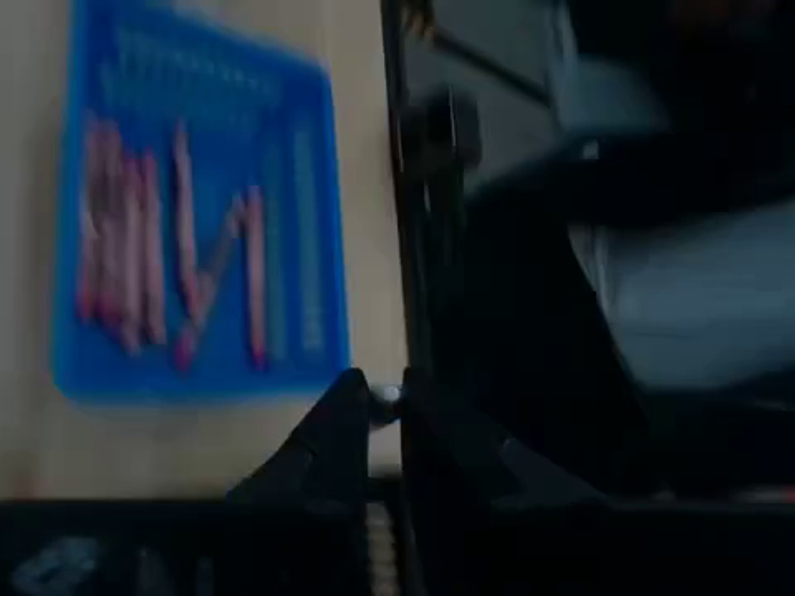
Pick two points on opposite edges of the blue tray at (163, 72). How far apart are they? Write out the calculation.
Physical size ≈ 11.4 cm
Edges: (60, 201), (338, 201)
Size in pixels = 338 - 60 = 278 px
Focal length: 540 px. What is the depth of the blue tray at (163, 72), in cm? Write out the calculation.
Distance = focal length · physical size / size in pixels = 540 · 11.4 / 278 = 22.1 cm
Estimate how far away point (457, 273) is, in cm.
34.6
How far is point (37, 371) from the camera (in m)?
0.210
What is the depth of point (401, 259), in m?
0.340
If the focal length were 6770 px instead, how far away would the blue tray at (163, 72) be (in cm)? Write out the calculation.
Distance = focal length · physical size / size in pixels = 6770 · 11.4 / 278 = 277.6 cm
